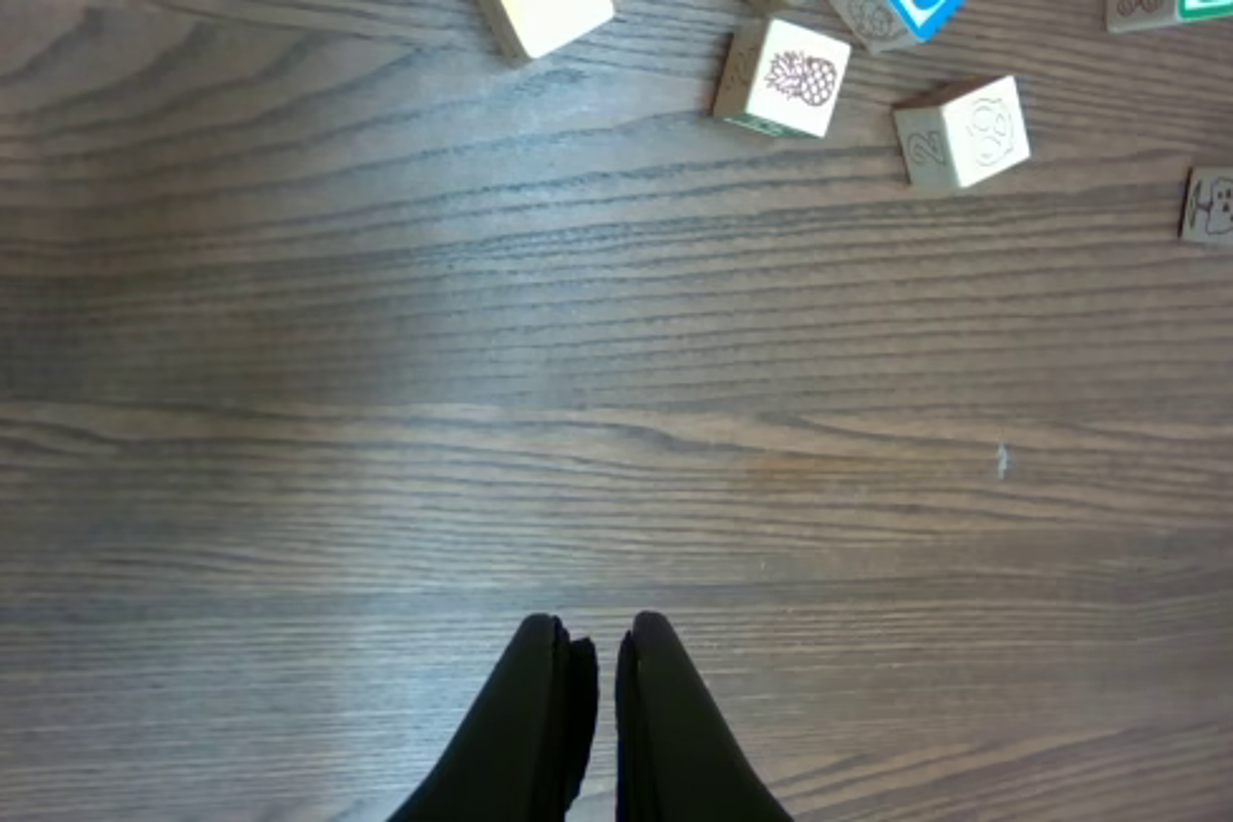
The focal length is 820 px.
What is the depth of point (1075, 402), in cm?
35.9
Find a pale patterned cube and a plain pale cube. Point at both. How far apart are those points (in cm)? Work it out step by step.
Pale patterned cube: pixel (787, 61), depth ≈ 26.1 cm
Plain pale cube: pixel (961, 127), depth ≈ 28.0 cm
Gap across the image ≈ 6.7 cm
Depth gap = 28.0 − 26.1 = 1.9 cm
Straight-line distance = √(gap across the image² + depth gap²) = √(6.7² + 1.9²) = 7.0 cm
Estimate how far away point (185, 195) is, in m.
0.257
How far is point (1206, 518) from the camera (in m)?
0.395
